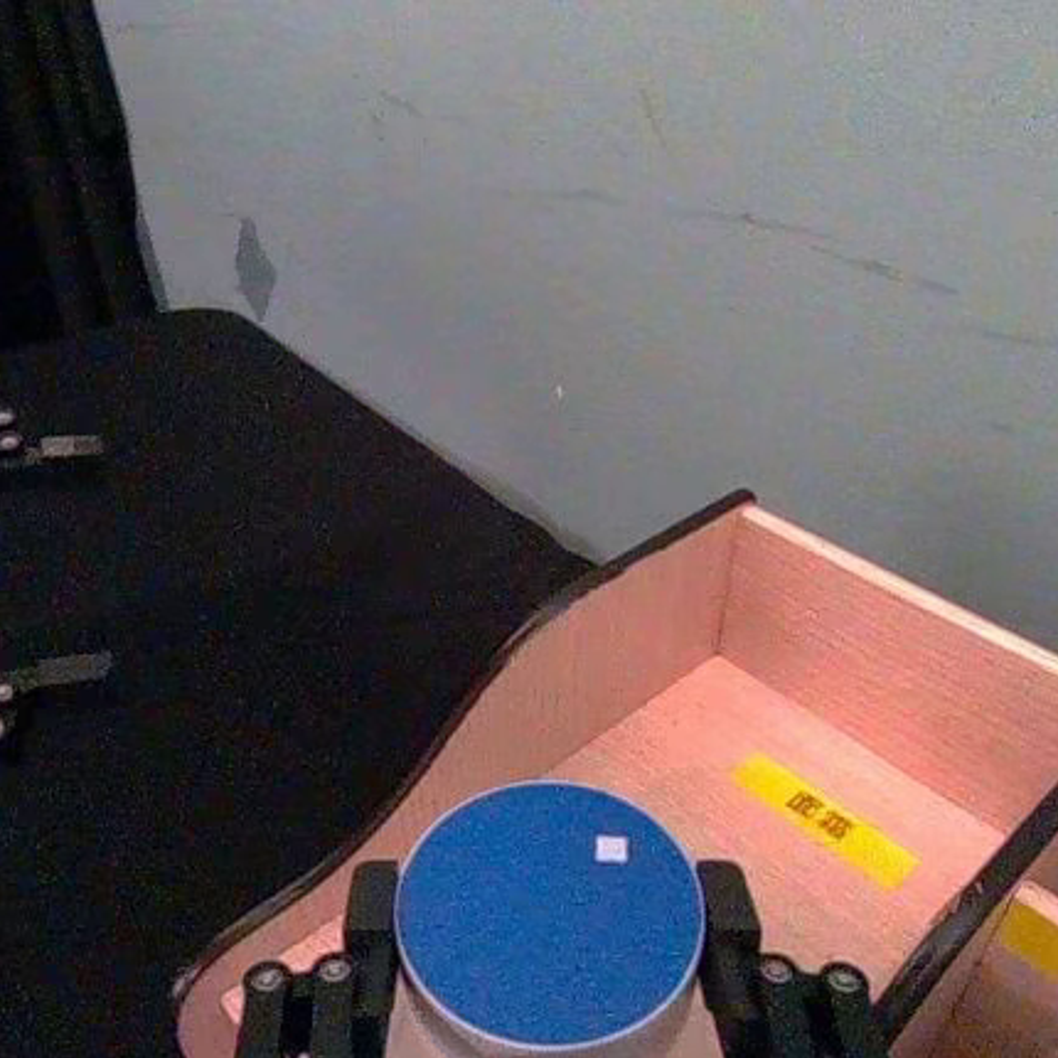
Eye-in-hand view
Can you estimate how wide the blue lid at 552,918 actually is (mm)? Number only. 46
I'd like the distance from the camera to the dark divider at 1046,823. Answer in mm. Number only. 187
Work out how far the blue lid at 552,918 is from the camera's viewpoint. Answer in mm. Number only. 143
